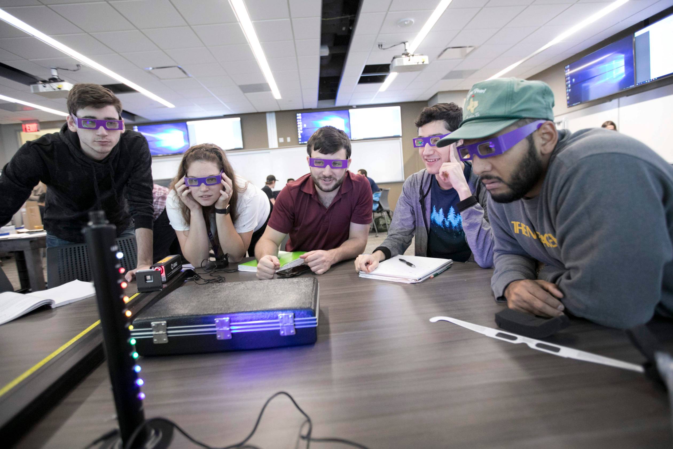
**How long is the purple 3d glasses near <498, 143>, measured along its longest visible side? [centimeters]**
From one end to the other, the purple 3d glasses near <498, 143> is roughly 18.4 cm.

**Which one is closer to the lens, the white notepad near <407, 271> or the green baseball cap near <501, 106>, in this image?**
Of the white notepad near <407, 271> and the green baseball cap near <501, 106>, the camera is closer to the green baseball cap.

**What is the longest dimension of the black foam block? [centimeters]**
The physical length of the black foam block comes to roughly 12.5 cm.

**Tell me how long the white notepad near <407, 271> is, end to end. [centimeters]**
The span of the white notepad near <407, 271> along its longest direction is 26.0 cm.

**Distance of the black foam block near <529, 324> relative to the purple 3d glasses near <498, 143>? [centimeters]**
distance from the purple 3d glasses near <498, 143> to the black foam block near <529, 324> is roughly 34.3 cm

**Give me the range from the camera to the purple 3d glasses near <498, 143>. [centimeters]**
The distance from the camera to the purple 3d glasses near <498, 143> is 78.2 cm.

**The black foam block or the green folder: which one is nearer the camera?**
In the comparison between the black foam block and the green folder, the closer to the camera is the black foam block.

